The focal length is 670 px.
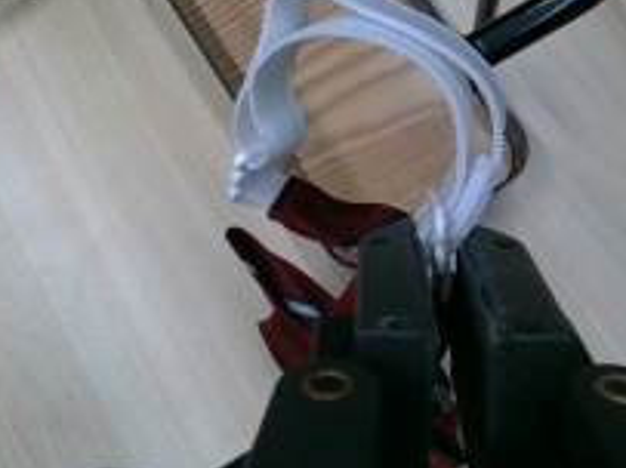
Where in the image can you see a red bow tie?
(291, 281)

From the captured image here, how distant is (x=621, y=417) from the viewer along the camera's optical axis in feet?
0.203

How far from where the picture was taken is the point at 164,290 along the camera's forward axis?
1.044 feet

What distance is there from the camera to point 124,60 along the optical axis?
0.335 metres

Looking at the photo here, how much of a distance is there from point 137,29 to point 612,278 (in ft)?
0.846

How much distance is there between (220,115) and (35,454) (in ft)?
0.579

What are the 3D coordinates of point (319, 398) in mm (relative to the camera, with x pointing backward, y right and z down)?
(-69, 1, 17)

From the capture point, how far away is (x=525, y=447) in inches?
2.87

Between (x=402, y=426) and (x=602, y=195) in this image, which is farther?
(x=602, y=195)

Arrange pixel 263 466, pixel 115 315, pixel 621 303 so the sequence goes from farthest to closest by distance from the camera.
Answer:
1. pixel 115 315
2. pixel 621 303
3. pixel 263 466

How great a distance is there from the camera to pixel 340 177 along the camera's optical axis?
0.308m

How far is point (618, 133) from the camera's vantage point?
0.308 metres

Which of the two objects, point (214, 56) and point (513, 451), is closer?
point (513, 451)

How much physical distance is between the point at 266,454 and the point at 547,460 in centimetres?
3.3

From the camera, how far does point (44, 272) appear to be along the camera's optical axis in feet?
1.065

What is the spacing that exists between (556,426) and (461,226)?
0.035 metres

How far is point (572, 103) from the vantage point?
1.025ft

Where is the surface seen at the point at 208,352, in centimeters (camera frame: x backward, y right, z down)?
(-31.3, -4.7, 5.4)
